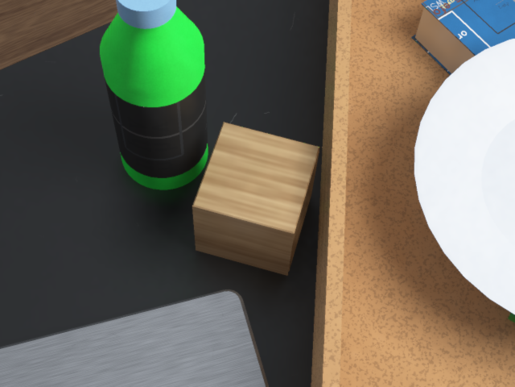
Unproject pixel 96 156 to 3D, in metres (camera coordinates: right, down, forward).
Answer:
(-0.104, -0.024, 0.552)

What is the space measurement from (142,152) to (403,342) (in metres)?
0.190

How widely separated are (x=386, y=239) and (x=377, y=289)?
0.112ft

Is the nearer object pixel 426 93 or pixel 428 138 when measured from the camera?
pixel 428 138

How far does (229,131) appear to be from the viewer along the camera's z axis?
0.495 m

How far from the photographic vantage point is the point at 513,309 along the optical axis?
0.454 m

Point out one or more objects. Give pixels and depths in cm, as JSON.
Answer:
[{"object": "bottle", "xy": [157, 92], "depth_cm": 45.0}]

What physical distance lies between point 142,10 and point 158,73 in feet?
0.131

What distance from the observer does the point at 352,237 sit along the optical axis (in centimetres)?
52.6

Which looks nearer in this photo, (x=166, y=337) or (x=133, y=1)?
(x=133, y=1)

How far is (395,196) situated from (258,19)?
0.555ft

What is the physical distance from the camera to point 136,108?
0.465 m

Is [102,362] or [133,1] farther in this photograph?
[102,362]

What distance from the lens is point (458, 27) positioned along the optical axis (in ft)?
1.850

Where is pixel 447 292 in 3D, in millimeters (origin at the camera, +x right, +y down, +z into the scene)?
(114, 59, 510)

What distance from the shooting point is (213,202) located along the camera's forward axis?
0.472 metres

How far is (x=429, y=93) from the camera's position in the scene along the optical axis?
0.581 metres

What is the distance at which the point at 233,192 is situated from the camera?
47.6cm
